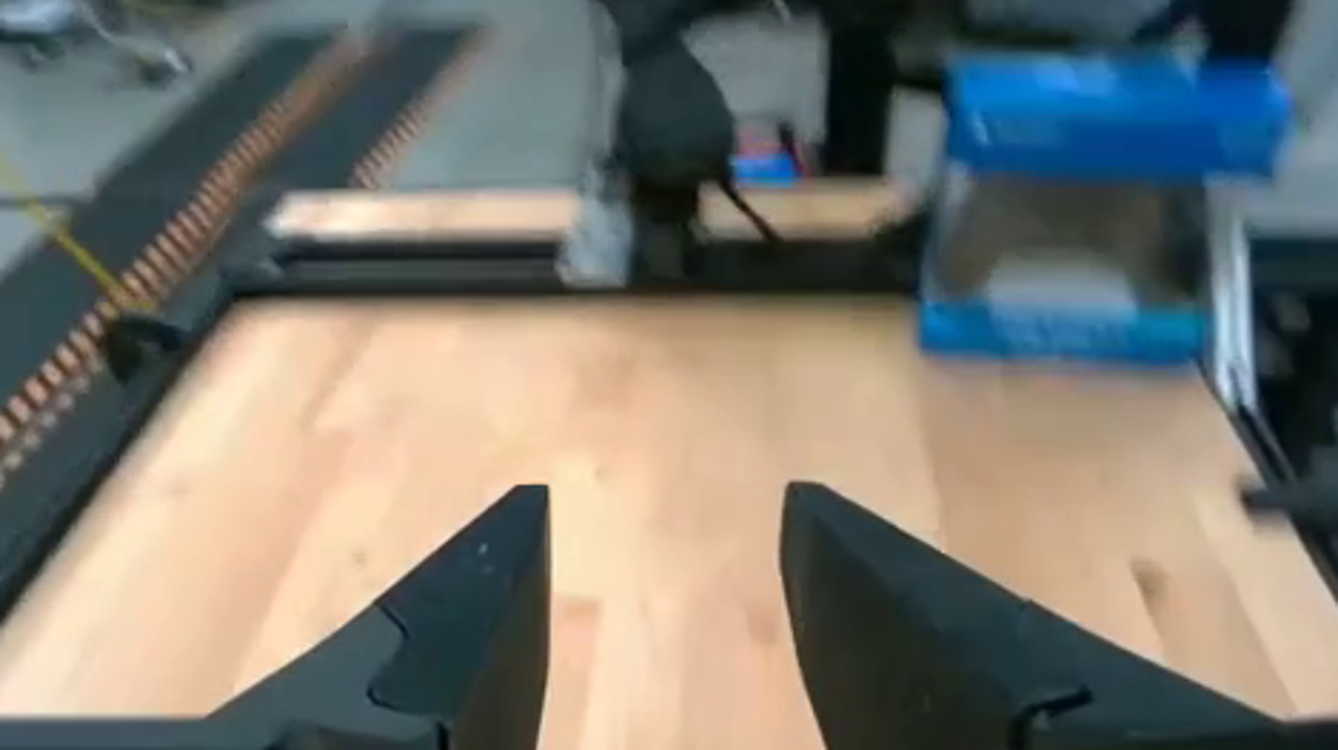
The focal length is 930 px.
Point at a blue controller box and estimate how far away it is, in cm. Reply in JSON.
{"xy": [1094, 141], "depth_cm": 52.1}
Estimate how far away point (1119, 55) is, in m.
0.568
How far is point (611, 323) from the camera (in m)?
0.707
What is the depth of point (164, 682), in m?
0.493
